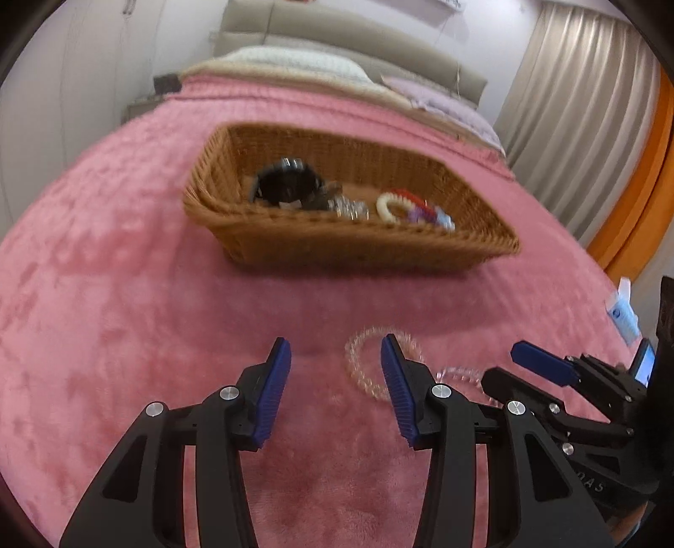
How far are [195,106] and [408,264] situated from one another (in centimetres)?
68.2

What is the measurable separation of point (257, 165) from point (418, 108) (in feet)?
3.55

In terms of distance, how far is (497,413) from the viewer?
69 mm

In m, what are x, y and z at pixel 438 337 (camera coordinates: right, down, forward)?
(0.075, 0.043, 0.178)

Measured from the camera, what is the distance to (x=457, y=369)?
6.36 inches

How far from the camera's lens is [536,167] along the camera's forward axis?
1.46 m

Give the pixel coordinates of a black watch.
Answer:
(287, 186)

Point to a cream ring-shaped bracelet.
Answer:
[392,207]

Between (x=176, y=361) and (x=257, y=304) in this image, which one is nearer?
(x=176, y=361)

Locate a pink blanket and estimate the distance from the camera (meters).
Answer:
(127, 295), 0.125 meters

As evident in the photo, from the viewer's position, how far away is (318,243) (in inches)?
6.07

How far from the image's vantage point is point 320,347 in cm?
14.8

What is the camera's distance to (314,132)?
25.2cm

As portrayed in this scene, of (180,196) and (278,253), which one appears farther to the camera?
(180,196)

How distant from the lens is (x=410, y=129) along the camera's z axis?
868 millimetres

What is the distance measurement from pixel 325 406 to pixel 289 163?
0.543 ft

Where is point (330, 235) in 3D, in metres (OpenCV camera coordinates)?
(-0.004, -0.023, 0.136)

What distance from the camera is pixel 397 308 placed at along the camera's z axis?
18.7 centimetres

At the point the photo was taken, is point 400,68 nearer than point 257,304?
No

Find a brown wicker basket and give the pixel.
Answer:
(362, 245)

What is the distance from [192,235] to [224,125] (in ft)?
0.39
